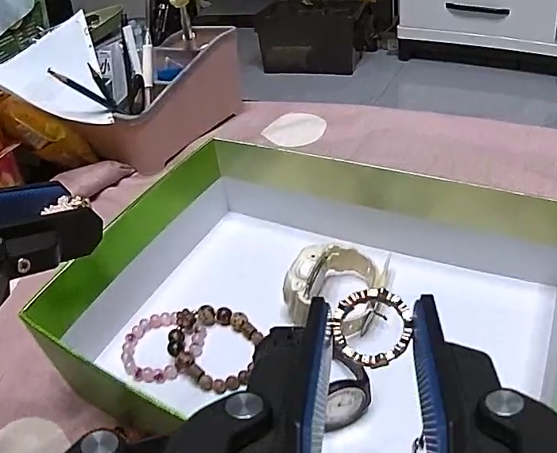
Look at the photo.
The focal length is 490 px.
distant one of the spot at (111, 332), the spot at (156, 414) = spot at (111, 332)
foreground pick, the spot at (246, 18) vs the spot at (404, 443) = spot at (404, 443)
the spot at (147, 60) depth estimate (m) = 0.48
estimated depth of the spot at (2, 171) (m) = 0.46
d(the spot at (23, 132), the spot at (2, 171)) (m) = 0.05
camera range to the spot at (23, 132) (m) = 0.44
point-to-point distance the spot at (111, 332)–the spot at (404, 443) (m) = 0.20
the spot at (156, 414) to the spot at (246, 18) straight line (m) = 2.71
